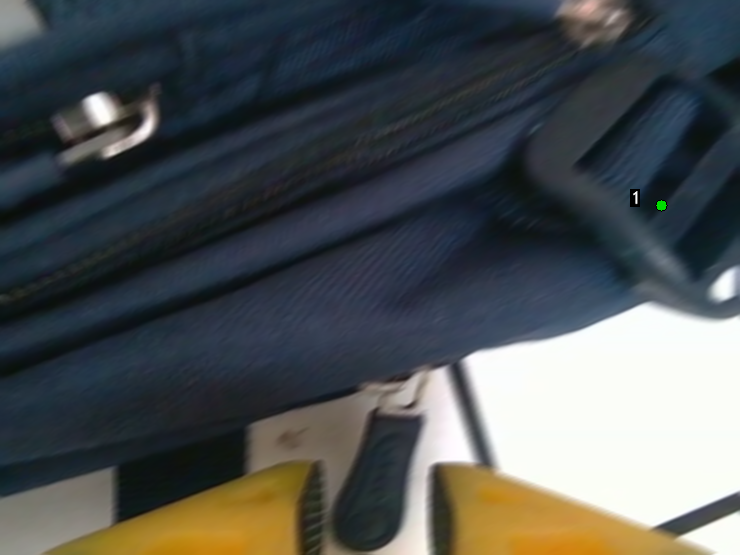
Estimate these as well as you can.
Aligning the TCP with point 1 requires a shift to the right.
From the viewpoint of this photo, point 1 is 0.088m away.
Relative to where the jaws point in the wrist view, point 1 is 0.040m up.
